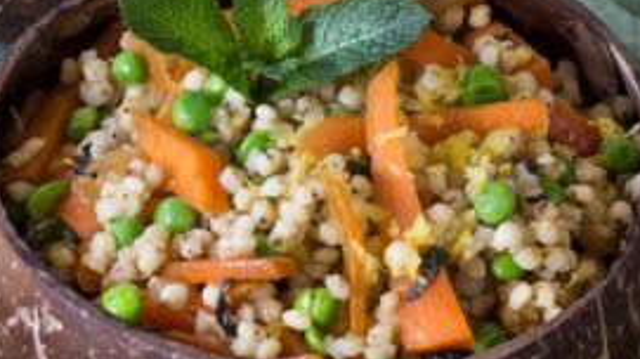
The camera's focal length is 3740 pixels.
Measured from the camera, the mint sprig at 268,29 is 70.2 centimeters away.
